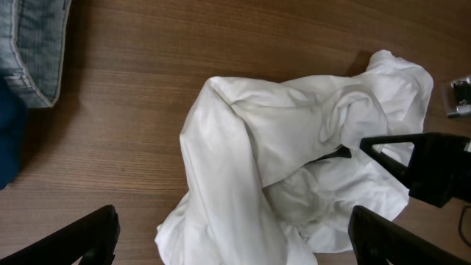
- Does the grey-blue garment located at [33, 18] fall inside the left half of the frame?
1) no
2) yes
- 2)
- Moving the grey-blue garment located at [33, 18] the least distance sideways to touch a side border, which border, left or right, would it touch?
1) left
2) right
- 1)
